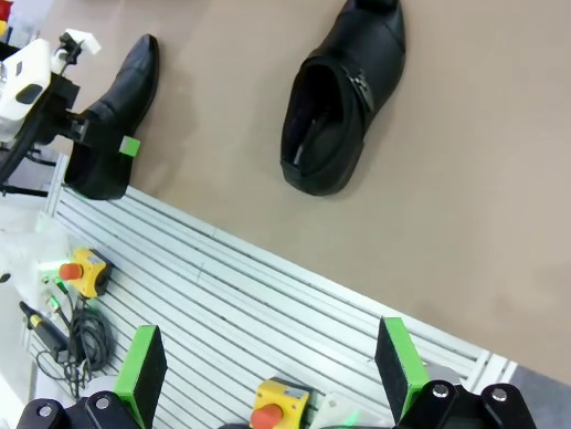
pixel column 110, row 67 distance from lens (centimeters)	64.4
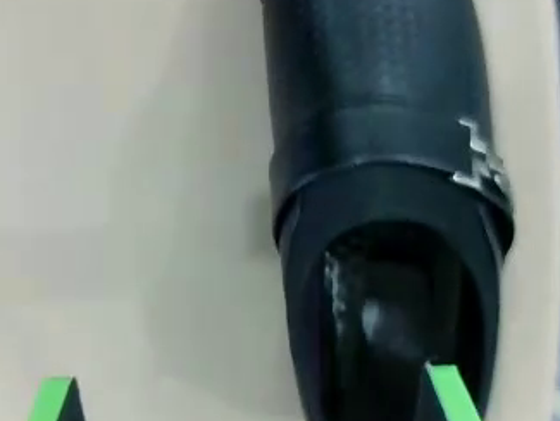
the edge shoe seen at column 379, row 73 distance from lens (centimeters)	19.3
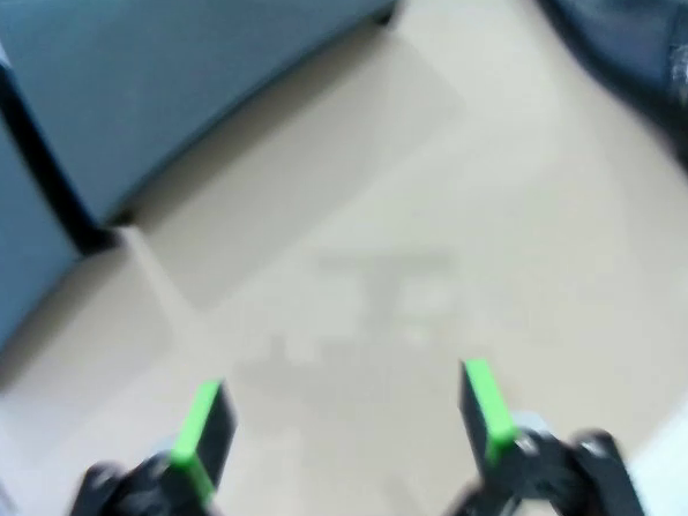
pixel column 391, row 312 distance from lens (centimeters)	24.8
